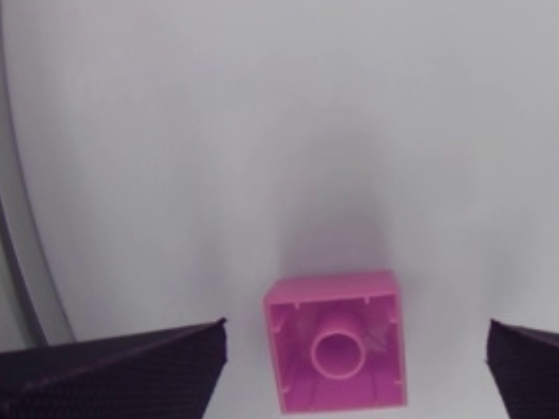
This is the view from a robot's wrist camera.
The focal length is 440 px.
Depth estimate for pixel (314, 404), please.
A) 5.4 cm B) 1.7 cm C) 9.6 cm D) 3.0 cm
C)

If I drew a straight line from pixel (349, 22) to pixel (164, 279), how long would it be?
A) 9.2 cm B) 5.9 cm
A)

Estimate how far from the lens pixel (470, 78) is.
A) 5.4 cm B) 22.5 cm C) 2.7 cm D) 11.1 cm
D)

